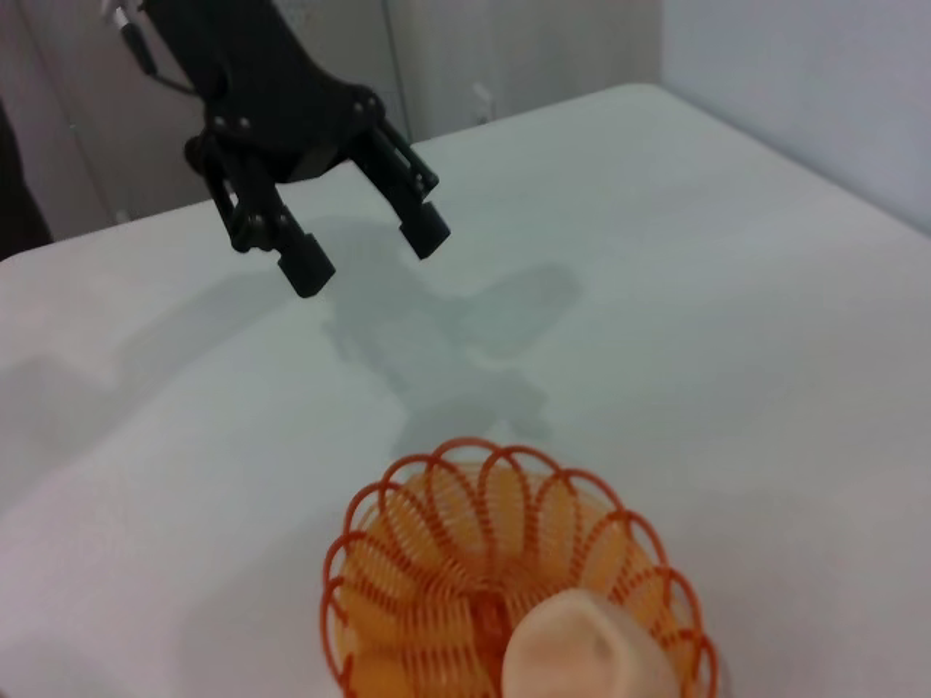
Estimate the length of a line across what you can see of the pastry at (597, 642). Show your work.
Actual size ~ 5.0 cm
Edge pixels: (509, 642), (656, 642)
Size in pixels = 656 - 509 = 147 px
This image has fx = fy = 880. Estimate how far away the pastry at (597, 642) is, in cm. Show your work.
Depth = focal length * actual size / size in pixels = 880 * 5.0 / 147 = 29.9 cm
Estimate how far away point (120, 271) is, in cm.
65.8
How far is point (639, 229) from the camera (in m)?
0.640
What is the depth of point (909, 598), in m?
0.378
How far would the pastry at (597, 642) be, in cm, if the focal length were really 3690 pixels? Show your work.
Depth = focal length * actual size / size in pixels = 3690 * 5.0 / 147 = 125.5 cm
